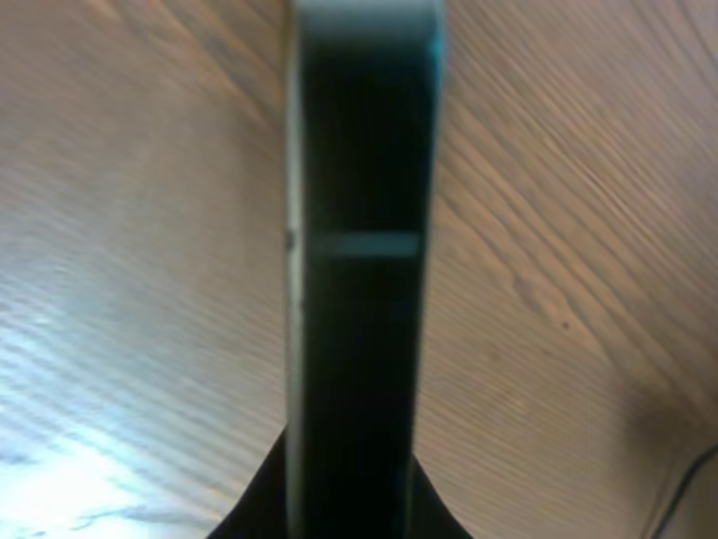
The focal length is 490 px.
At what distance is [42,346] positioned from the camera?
7.90 inches

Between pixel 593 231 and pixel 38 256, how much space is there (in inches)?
11.83

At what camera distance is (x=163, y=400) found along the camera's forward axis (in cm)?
22.3

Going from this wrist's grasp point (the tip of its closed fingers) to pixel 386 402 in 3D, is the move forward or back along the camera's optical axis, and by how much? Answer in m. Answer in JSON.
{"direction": "back", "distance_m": 0.044}

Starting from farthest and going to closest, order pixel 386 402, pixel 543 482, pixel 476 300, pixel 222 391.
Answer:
pixel 543 482, pixel 476 300, pixel 222 391, pixel 386 402

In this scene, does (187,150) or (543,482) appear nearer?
(187,150)

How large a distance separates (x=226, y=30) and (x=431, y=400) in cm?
21.6

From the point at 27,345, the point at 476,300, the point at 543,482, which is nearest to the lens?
the point at 27,345

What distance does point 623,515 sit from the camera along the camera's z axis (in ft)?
1.151

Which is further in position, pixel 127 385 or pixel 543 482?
pixel 543 482

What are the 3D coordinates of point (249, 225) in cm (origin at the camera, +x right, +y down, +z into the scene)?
(-5.2, -2.1, 22.7)

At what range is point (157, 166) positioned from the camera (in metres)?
0.209

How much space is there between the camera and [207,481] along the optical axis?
0.772ft

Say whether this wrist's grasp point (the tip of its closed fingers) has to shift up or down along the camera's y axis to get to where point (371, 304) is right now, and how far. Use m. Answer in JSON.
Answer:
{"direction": "up", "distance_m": 0.030}

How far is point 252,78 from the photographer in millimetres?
219

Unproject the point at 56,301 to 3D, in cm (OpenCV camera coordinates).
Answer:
(-12.8, 1.4, 20.0)

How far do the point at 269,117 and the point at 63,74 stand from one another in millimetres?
85

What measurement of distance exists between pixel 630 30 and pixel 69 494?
1.292 feet

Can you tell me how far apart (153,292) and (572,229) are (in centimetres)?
24.1

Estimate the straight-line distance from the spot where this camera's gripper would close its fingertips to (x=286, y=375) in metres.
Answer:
0.153

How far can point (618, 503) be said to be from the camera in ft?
1.141

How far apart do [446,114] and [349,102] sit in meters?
0.230

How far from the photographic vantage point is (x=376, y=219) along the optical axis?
46mm

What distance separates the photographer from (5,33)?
0.182 metres

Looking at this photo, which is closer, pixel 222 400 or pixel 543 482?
pixel 222 400

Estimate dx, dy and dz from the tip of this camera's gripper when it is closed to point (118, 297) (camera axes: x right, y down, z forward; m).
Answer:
(-0.102, -0.022, 0.115)

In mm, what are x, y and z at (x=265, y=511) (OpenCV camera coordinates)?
(-12, 30, 60)
